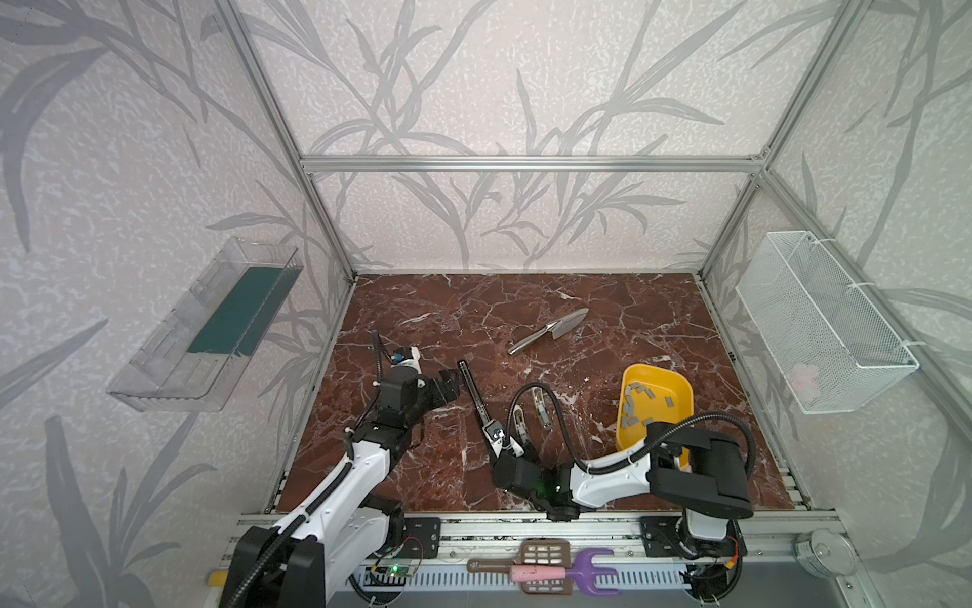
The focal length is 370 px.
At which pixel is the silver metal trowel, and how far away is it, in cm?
(559, 327), 108.1 cm
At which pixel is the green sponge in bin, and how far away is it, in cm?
(247, 318), 64.6 cm
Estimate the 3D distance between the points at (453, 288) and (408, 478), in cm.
57.5
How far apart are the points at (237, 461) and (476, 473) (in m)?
0.499
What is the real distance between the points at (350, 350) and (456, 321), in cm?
30.8
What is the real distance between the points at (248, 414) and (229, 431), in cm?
5.7
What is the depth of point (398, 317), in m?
1.122
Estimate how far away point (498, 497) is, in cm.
80.9
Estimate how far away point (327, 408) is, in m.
0.938
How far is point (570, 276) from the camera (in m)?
1.231
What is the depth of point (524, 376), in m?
0.996
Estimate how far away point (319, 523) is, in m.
0.448
